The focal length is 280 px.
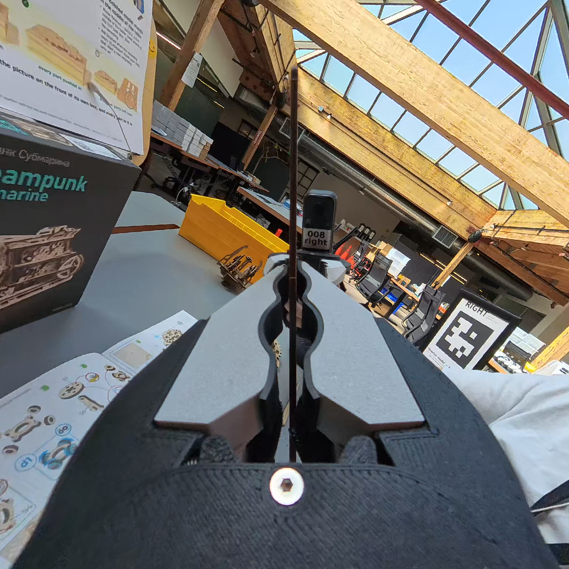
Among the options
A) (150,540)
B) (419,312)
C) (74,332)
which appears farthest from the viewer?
(419,312)

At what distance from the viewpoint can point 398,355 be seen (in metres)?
0.080

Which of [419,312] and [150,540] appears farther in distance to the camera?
[419,312]

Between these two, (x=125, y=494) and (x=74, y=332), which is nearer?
(x=125, y=494)

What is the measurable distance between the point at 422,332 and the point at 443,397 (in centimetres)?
316.1

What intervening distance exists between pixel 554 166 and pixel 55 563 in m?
5.573

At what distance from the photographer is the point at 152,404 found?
0.227 feet

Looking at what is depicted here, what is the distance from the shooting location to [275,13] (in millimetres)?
3879

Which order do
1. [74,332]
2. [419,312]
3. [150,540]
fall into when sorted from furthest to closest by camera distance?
[419,312] > [74,332] > [150,540]

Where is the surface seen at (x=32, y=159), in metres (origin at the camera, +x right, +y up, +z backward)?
(-0.154, 0.076, -0.182)

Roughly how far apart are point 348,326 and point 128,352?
285 millimetres

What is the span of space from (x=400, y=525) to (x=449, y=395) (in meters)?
0.035

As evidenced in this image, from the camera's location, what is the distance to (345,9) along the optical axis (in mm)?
3701

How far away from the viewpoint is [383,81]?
3864 millimetres

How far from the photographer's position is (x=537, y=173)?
382.2 centimetres

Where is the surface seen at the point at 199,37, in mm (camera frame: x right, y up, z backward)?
(-1127, 3318, -3956)

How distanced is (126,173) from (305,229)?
218mm

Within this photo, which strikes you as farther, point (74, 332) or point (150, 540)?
point (74, 332)

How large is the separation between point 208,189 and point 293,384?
5271 millimetres

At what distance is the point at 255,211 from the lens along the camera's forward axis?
2076mm

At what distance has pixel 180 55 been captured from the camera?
4033 millimetres

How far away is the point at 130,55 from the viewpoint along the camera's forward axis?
0.421 meters

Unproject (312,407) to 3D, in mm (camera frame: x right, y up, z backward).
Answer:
(8, -32, -72)
